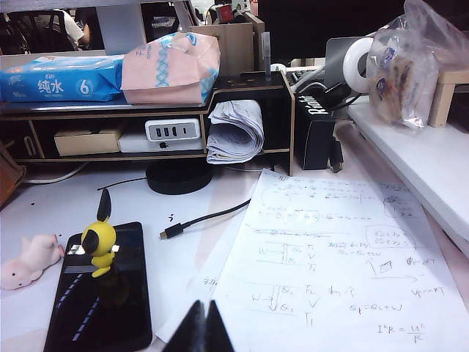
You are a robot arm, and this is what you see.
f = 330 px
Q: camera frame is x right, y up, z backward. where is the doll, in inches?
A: (-8.1, -3.4, -13.0)
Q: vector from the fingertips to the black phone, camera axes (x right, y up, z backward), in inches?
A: (-4.3, -2.9, -7.8)
